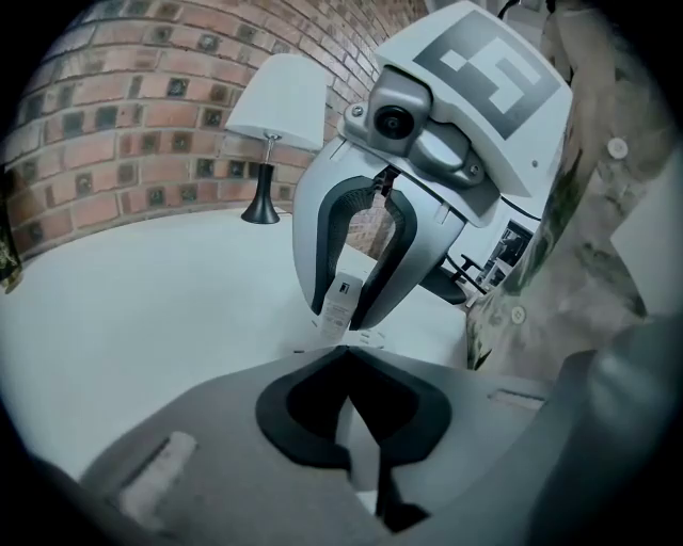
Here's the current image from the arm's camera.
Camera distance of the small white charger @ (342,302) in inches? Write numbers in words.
four inches
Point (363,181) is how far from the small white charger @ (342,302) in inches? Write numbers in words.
three inches
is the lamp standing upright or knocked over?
standing upright
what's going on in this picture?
a gripper with a square marker on it is holding a small white object over a white table, with a lamp and a brick wall behind and another gripper in the foreground.
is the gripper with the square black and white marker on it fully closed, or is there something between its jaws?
something's between its jaws
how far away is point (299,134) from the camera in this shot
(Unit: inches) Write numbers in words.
nine inches
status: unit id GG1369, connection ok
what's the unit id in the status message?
GG1369
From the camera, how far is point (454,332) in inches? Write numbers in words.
nine inches
